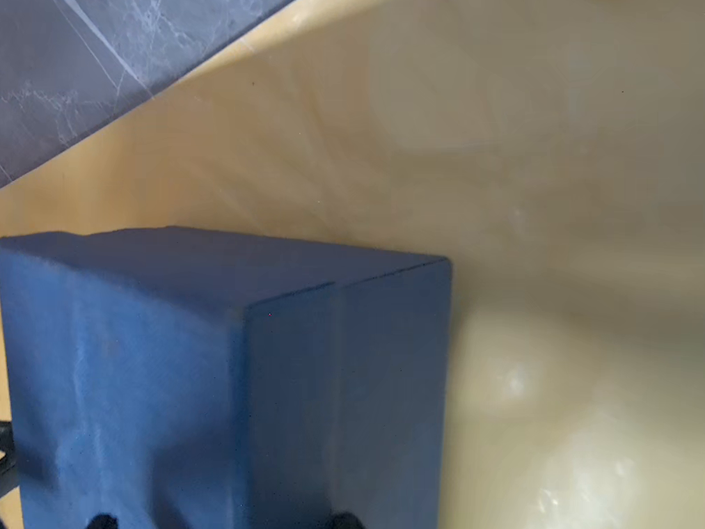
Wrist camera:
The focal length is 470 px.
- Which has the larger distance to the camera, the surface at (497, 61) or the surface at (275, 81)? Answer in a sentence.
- I'd go with the surface at (275, 81).
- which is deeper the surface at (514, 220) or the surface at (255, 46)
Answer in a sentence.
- That's the surface at (255, 46).
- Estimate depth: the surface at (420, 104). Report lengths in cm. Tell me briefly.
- 14.8 centimetres, roughly.
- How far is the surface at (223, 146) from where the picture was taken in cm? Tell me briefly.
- Roughly 18.0 centimetres from the viewpoint.
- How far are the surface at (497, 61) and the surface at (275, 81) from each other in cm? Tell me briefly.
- ~7.0 centimetres
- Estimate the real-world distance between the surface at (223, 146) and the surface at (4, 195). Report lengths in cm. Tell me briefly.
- Close to 19.9 centimetres.
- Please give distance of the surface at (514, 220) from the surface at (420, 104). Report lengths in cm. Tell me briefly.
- Estimated: 4.0 centimetres.
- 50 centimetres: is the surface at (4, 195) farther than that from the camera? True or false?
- false
